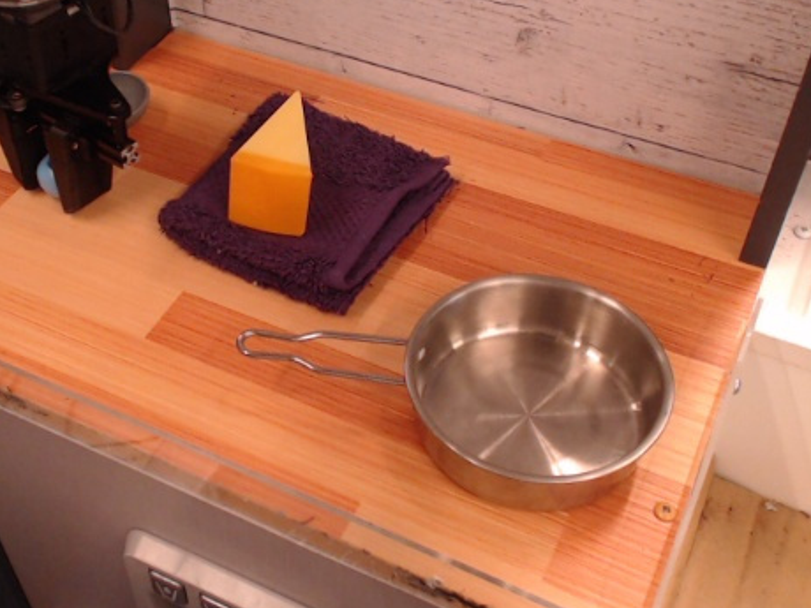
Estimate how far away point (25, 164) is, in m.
0.512
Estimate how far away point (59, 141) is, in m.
0.470
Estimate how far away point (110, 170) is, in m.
0.503
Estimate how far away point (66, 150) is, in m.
0.471
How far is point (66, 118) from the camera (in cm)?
47.3
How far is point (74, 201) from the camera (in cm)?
49.4
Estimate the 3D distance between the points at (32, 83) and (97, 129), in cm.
3.4
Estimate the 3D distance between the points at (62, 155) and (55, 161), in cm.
0.8
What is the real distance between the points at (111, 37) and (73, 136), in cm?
5.1
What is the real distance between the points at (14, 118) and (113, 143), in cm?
6.1
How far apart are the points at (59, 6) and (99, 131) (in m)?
0.056
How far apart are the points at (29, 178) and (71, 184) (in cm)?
4.4
